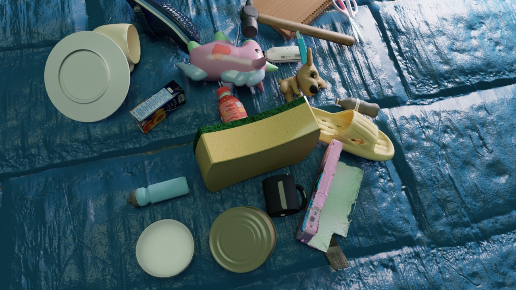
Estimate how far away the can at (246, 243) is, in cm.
74.3
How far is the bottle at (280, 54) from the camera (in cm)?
96.7
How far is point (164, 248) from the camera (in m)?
0.712
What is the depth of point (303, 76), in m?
0.864
